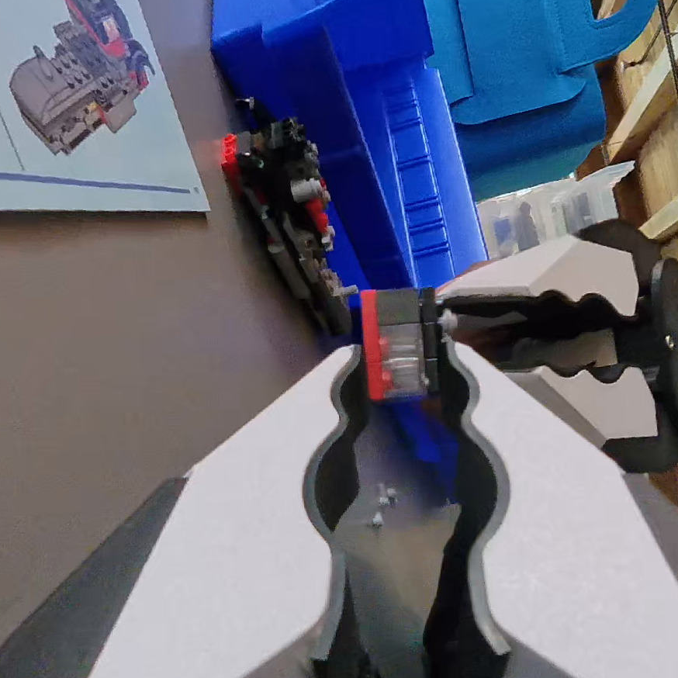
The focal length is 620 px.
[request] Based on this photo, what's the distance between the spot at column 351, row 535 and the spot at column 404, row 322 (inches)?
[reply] 7.5 in
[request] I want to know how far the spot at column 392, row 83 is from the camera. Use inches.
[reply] 22.4 in
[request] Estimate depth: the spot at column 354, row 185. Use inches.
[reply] 13.0 in
